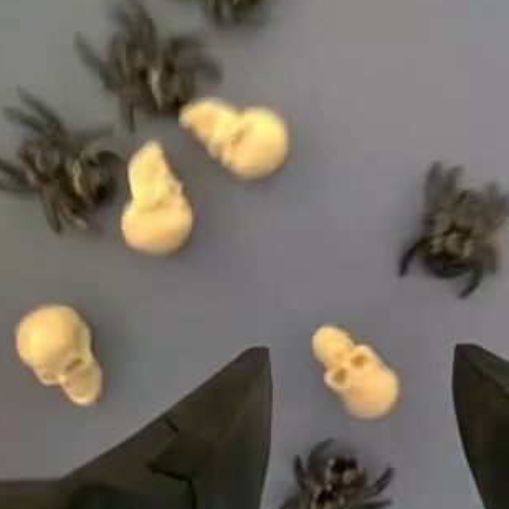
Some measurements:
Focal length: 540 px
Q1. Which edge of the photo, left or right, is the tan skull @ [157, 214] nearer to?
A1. left

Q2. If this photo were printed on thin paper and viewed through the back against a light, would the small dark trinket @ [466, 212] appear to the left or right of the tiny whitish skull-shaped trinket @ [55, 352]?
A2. left

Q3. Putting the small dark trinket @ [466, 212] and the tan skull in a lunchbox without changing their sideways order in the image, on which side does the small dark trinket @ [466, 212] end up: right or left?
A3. right

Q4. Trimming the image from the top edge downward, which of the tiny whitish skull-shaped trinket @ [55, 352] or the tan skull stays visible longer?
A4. the tiny whitish skull-shaped trinket

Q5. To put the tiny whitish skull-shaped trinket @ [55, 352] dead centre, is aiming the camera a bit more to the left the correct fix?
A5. yes

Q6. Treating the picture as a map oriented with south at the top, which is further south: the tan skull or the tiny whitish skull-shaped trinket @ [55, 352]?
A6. the tan skull

